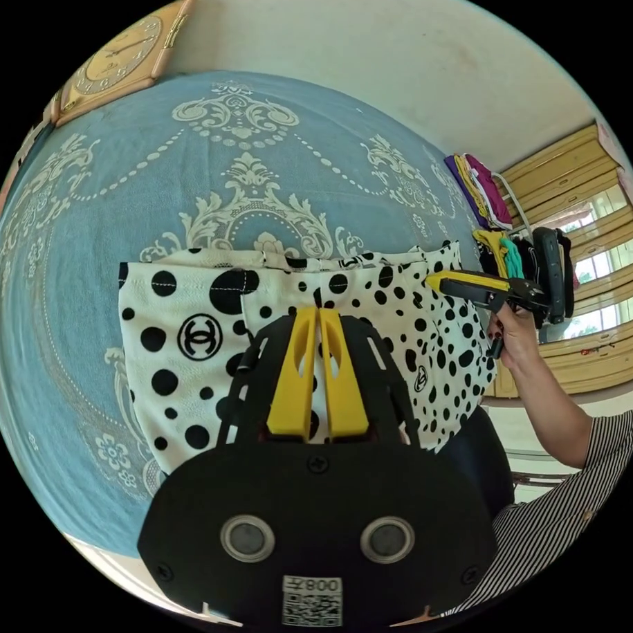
Query: How far back from the lens is the spot at pixel [327, 169]? No need to be exact.
Result: approx. 30 cm
Query: What's the depth to the spot at pixel [452, 195]? No need to be exact.
Result: approx. 60 cm
Query: How far do you reckon the spot at pixel [155, 270] is from the spot at pixel [337, 147]? No need to be exact.
Result: approx. 43 cm
